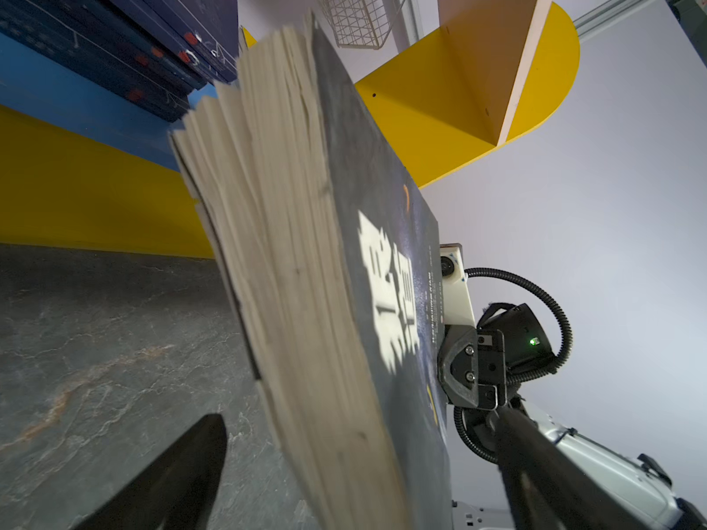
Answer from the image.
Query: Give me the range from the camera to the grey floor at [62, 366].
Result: About 225 mm from the camera.
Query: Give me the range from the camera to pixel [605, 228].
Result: About 667 mm from the camera.
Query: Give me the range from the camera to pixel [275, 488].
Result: About 361 mm from the camera.
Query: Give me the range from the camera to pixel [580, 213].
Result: About 683 mm from the camera.
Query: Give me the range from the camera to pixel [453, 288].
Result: About 300 mm from the camera.
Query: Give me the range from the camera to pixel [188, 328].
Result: About 333 mm from the camera.
